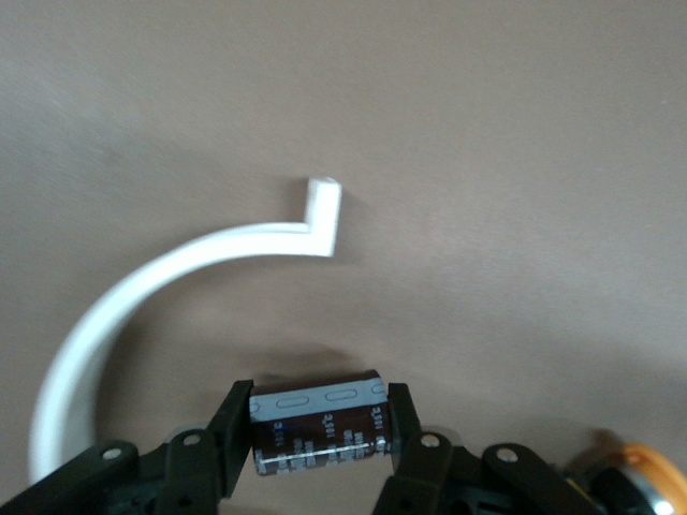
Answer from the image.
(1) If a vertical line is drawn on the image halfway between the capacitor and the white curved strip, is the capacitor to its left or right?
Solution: Right.
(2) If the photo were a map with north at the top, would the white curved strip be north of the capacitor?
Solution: Yes.
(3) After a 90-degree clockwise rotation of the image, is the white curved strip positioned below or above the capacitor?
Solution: Above.
